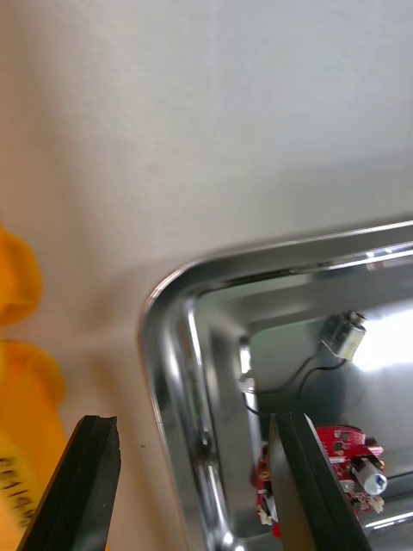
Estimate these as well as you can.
est. distance the spot at (x=319, y=417) to the board @ (x=345, y=453):
1.3 in
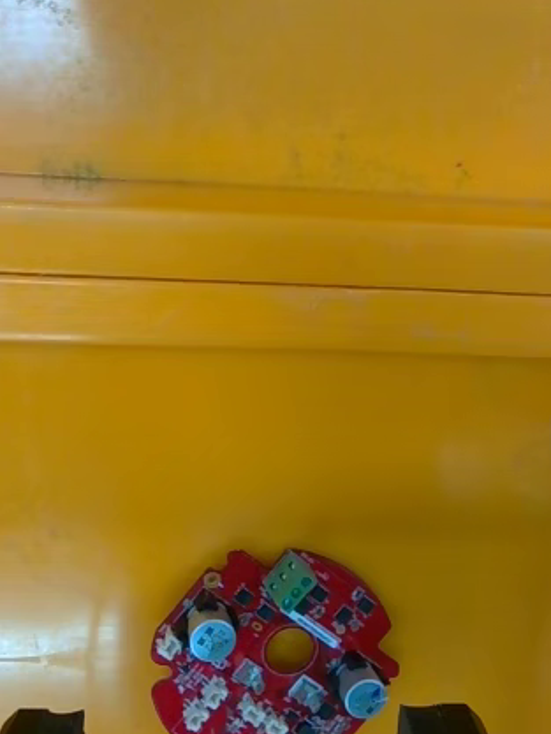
est. distance the spot at (x=395, y=388) to the round red circuit board @ (x=271, y=662):
4.4 in
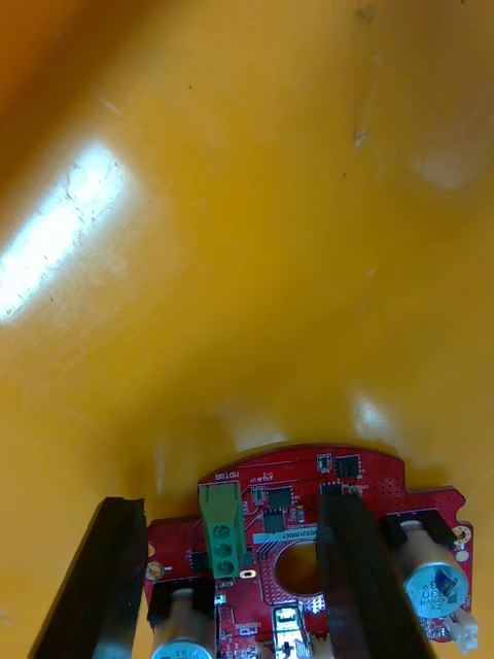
est. distance the spot at (x=434, y=491) to the round red circuit board @ (x=359, y=483):
0.8 in
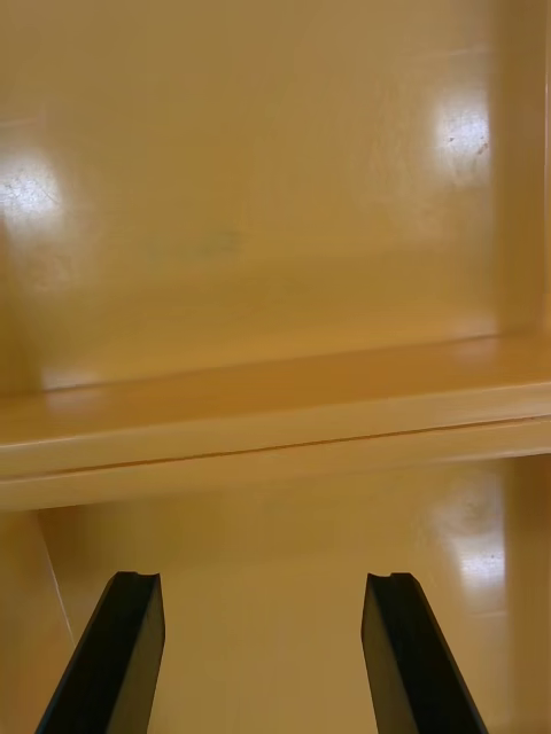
est. distance the spot at (x=497, y=660) to the bare orange bin floor @ (x=277, y=231):
11.9 in
